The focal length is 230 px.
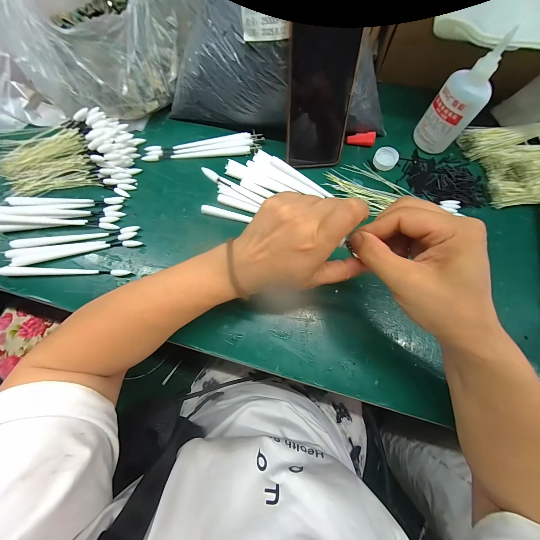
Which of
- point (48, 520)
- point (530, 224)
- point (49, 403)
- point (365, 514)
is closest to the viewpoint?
point (48, 520)

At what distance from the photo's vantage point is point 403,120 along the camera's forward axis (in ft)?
1.194

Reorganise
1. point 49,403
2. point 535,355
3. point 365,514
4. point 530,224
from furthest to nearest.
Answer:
point 530,224 > point 535,355 > point 365,514 > point 49,403

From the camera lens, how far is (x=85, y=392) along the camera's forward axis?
18.2 cm

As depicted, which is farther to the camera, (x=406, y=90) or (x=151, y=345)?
(x=406, y=90)

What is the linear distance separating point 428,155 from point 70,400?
509 mm

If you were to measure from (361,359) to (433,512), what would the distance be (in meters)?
0.690

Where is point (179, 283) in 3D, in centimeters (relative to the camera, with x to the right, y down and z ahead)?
(-8.0, 1.2, 20.1)

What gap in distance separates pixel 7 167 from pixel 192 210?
28.0 cm

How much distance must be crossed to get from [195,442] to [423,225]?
0.989ft

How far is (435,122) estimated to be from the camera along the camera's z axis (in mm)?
314

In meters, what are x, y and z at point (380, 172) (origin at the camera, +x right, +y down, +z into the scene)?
(0.164, -0.146, 0.341)

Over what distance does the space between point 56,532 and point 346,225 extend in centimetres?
24.8

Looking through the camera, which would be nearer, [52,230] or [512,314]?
[512,314]

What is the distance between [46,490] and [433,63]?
0.628m

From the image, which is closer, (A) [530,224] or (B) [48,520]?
(B) [48,520]

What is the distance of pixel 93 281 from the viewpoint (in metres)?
0.294

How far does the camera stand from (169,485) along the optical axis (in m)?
0.193

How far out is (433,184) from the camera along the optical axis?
0.327m

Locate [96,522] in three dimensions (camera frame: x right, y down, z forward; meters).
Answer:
(-0.114, 0.165, 0.149)

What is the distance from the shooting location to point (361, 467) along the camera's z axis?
1.343 ft

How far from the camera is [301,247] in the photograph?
172 mm

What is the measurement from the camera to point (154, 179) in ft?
1.105
